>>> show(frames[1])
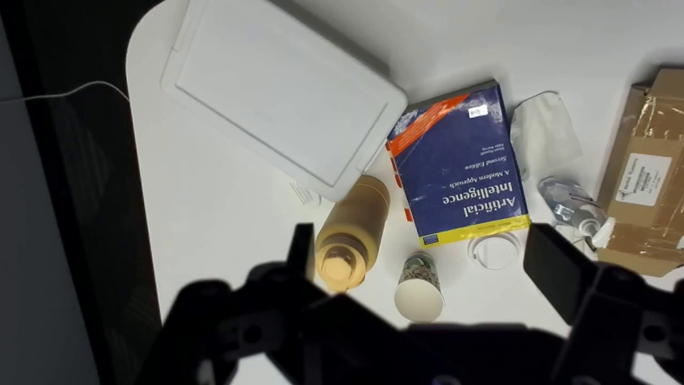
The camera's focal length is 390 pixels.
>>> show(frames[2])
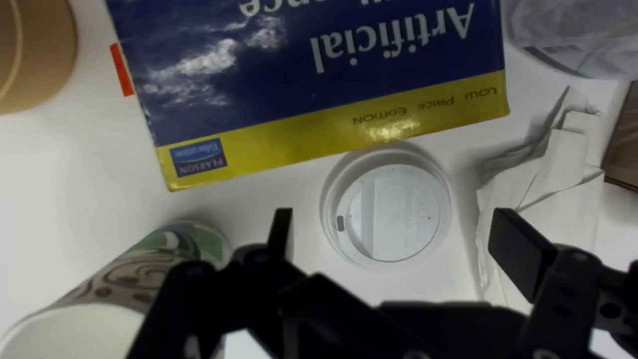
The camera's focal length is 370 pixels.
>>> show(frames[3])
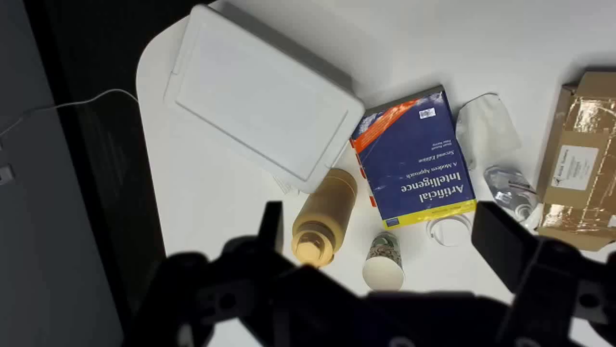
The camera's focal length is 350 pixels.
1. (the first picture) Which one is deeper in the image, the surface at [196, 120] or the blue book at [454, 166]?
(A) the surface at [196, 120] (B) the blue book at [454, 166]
A
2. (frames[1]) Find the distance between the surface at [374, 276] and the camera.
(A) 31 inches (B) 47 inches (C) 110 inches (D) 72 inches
A
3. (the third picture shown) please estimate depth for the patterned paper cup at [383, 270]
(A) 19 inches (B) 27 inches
B
